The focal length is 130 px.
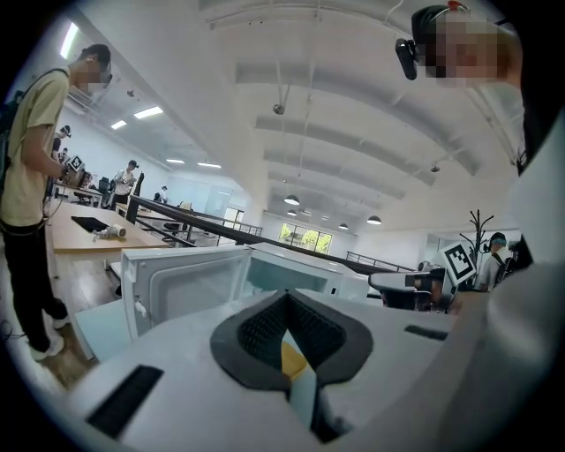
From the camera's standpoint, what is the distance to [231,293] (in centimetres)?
40.1

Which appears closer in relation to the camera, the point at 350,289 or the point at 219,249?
the point at 219,249

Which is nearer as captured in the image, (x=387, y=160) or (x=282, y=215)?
(x=387, y=160)

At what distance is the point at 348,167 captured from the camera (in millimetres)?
3959

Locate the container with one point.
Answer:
[292,358]

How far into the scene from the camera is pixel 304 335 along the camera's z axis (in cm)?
8.2

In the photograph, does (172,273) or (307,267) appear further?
(307,267)

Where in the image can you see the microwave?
(304, 274)

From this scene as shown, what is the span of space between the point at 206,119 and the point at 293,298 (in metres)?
2.71

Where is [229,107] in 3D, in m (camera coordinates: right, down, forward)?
(-1.068, -2.295, 1.987)

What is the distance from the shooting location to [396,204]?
15.389 feet

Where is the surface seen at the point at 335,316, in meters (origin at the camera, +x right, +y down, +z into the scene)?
(0.029, 0.052, 0.065)

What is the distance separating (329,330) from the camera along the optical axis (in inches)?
2.37

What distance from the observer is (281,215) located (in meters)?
6.21

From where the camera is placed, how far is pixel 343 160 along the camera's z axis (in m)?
3.73

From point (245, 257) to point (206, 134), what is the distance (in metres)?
2.48

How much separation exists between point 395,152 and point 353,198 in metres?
2.64

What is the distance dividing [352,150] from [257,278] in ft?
13.25

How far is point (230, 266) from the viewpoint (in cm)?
36.1
